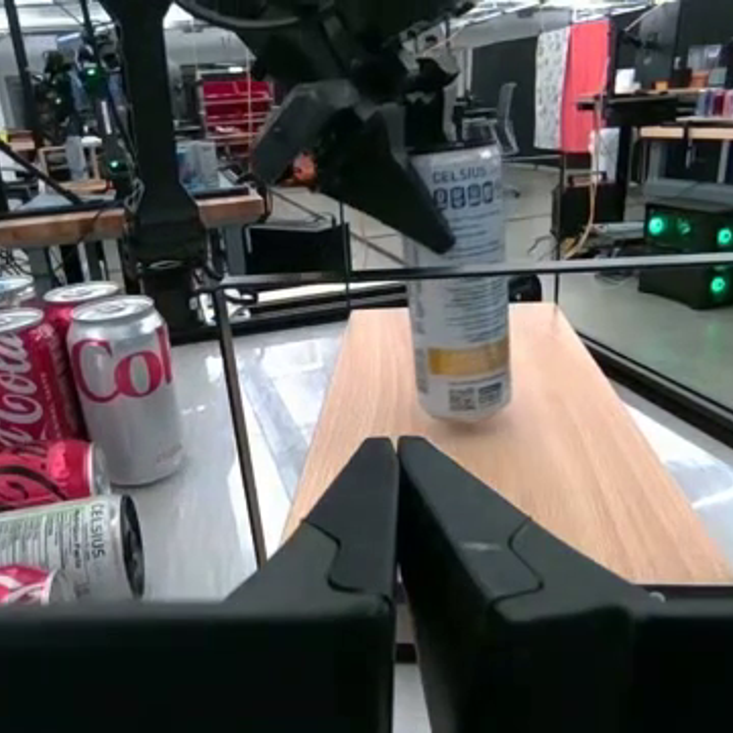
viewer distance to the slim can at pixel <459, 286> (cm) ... 35.9
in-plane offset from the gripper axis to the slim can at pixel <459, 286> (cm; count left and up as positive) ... -5.9, -2.9
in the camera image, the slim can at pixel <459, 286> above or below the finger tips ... above
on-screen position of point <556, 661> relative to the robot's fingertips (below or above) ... below
